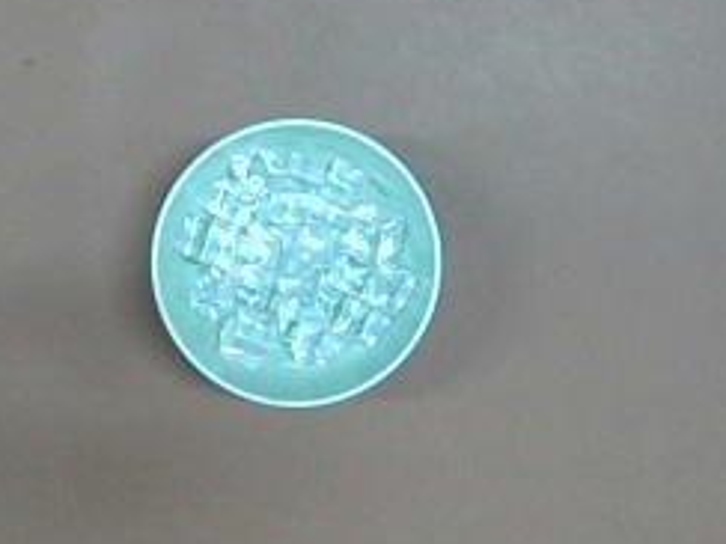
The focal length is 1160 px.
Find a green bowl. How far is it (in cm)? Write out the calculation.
Position in the image: (290, 387)
Edges: (153, 263), (441, 263)
Apparent size = 441 − 153 = 288 px
Physical size ≈ 13.7 cm
Depth = focal length × physical size / apparent size = 1160 × 13.7 / 288 = 55.2 cm
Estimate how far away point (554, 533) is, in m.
0.598
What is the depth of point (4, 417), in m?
0.597
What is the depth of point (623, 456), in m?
0.594
